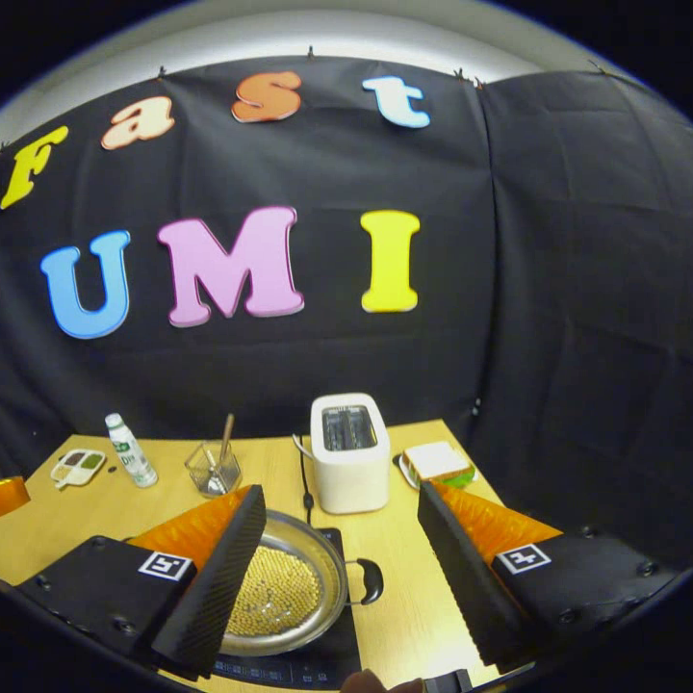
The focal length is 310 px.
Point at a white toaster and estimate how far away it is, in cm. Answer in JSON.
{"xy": [350, 452], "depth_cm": 46.2}
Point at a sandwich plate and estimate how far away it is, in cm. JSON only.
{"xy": [437, 464], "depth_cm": 55.4}
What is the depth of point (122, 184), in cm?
59.6
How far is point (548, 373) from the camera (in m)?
0.759
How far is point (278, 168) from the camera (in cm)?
67.6
